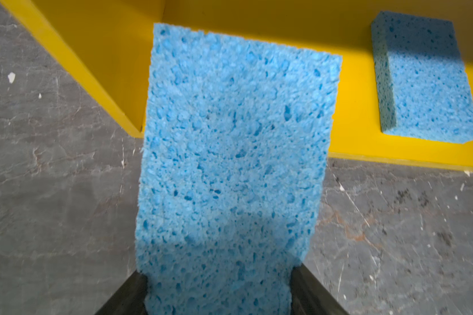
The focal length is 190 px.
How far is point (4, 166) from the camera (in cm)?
15.7
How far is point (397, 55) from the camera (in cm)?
17.6
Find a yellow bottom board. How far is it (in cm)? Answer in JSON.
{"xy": [355, 118], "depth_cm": 17.5}
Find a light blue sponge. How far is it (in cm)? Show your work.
Position in the image: (232, 148)
Edge pixels: (139, 179), (320, 200)
Size in the image = sqrt((320 - 139)^2 + (200 - 179)^2) = 182 px
Physical size ≈ 7.2 cm
Distance from the camera = focal length * physical size / size in the image = 190 * 7.2 / 182 = 7.5 cm
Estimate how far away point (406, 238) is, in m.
0.162
